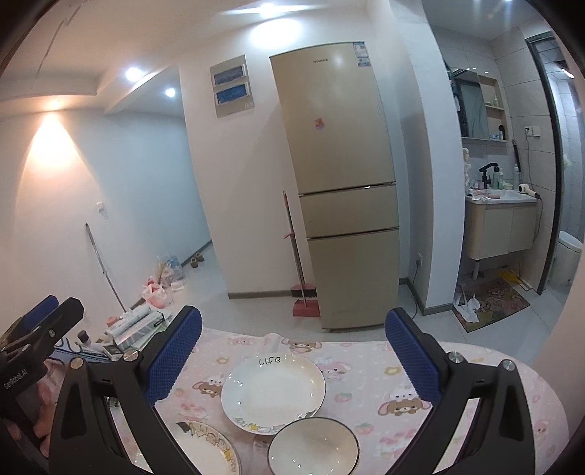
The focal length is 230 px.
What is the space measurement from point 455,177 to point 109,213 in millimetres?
3103

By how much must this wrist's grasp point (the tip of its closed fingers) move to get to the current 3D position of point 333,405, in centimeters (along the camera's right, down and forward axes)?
(7.5, 25.8, 19.9)

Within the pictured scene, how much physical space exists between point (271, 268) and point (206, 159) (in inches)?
41.78

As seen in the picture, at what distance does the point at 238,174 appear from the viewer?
65.07 inches

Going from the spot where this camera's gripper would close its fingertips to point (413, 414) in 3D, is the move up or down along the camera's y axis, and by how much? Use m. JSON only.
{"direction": "down", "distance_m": 0.257}

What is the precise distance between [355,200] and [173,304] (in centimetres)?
213.0

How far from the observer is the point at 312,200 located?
1.15 m

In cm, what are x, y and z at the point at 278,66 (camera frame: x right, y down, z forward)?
(-6.7, -92.8, 90.3)

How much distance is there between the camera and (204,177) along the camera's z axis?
171.6cm

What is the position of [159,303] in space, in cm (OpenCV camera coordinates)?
(-141.4, 63.3, 205.8)

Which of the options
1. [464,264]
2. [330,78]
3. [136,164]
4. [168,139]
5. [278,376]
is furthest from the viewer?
[168,139]

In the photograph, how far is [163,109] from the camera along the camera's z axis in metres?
2.49

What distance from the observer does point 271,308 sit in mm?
1859

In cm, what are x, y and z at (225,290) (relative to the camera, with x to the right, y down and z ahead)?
(-70.8, 49.6, 229.7)

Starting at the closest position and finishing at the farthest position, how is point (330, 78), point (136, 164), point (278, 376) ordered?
point (278, 376) → point (330, 78) → point (136, 164)

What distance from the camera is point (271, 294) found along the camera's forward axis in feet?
6.55

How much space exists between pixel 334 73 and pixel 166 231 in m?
2.87

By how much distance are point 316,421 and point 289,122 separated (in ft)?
3.83

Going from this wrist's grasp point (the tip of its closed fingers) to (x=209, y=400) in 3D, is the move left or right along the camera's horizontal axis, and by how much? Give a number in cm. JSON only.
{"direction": "left", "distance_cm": 17.3}

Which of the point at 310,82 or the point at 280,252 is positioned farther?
the point at 280,252

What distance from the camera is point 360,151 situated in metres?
1.01

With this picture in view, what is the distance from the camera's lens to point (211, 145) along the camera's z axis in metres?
1.61

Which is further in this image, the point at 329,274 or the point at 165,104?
the point at 165,104

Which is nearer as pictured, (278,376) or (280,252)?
(278,376)

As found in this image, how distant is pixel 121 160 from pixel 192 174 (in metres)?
1.49

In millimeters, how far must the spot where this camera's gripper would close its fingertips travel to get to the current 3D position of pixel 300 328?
1551

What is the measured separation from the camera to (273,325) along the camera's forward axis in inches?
65.08
